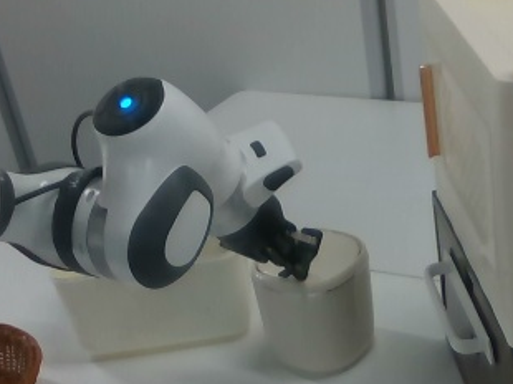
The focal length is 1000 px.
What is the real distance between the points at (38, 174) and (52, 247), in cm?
7.1
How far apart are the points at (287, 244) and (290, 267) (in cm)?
6.9
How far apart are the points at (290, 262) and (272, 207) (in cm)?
10.2
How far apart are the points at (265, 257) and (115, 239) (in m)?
0.267
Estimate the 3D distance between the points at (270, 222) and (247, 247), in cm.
3.6
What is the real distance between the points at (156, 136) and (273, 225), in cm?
20.7
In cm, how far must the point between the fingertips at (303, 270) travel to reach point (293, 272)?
2.4
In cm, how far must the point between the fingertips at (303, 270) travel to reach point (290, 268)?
3.3
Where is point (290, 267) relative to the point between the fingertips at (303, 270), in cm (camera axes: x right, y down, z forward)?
-1.3, -0.1, -4.1
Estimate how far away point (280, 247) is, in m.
1.082
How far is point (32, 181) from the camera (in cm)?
90.3
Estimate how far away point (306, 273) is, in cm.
115.8
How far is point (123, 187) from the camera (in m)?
0.862
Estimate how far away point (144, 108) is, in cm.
85.6
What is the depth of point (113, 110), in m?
0.868
